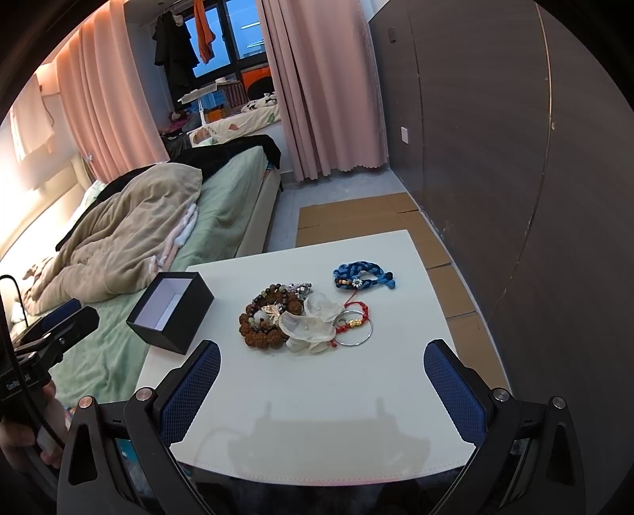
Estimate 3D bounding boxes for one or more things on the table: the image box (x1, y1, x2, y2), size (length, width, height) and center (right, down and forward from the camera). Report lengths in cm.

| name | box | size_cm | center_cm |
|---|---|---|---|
| blue braided bracelet | [333, 261, 395, 290] | [8.2, 3.9, 2.0] | [6.7, 2.8, 33.6] |

